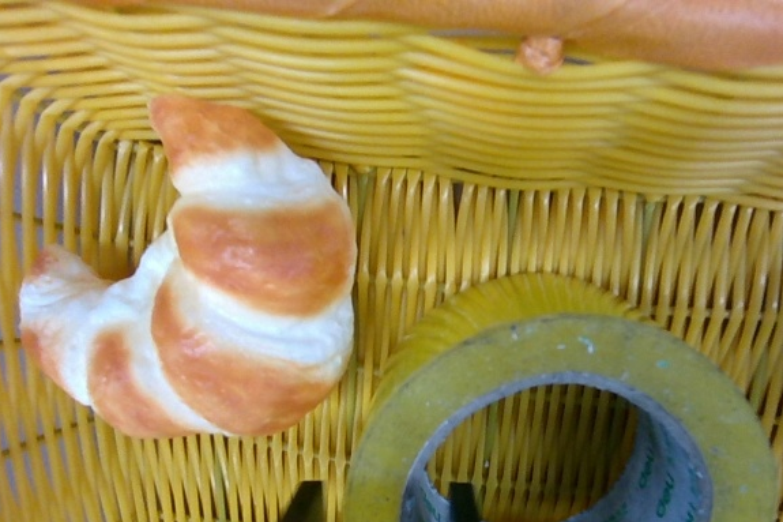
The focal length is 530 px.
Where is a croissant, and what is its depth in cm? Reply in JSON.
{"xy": [209, 295], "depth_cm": 12.5}
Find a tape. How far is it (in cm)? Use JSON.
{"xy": [576, 469], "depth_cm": 18.9}
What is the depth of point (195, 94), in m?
0.129
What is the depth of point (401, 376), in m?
0.136
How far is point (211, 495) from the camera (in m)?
0.201
